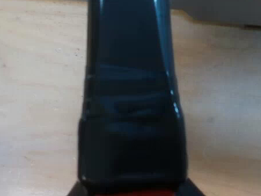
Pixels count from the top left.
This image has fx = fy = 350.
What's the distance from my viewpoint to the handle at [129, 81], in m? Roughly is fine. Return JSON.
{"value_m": 0.09}
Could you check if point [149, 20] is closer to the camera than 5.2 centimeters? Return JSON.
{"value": false}
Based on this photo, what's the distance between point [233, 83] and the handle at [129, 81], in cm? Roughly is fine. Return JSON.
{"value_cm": 17}
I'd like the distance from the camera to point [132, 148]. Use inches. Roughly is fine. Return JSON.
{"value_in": 3}
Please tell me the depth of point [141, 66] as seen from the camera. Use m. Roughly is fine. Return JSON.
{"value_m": 0.09}
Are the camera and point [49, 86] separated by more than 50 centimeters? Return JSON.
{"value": false}
